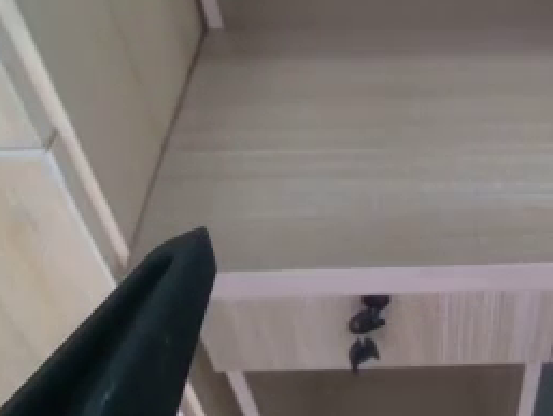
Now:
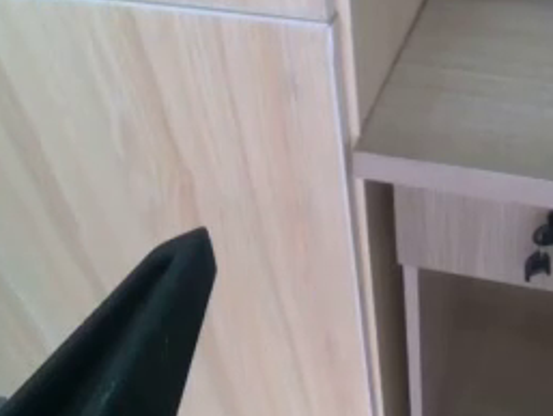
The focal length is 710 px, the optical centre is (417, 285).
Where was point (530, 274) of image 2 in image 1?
[357, 362]
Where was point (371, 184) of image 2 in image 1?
hidden
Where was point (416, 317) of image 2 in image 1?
[254, 415]
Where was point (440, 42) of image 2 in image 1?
[212, 118]
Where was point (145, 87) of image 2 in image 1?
out of view
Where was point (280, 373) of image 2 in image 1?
out of view
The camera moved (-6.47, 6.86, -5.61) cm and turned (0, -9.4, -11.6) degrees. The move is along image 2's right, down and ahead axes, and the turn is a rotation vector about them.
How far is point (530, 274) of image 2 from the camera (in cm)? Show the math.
Match in image 1: (357, 362)
Lens distortion: small
Corrected for the turn = (357, 362) rotated by (0, 9.4, 11.6) degrees = (459, 360)
Disparity in y = 360 − 274 = 86 px
Pixels from centre = 360 − 285 = 75 px
Depth = (focal length × move down − pixels from centre × move ahead) / disparity = (710 × 6.86 − 75 × (-5.61)) / 86 = (4870.6 − (-420.75)) / 86 = 5291.35 / 86 = 61.5 cm
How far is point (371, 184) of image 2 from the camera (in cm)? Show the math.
Match in image 1: hidden, so can't triangulate
Estimated depth ≈ 62.3 cm
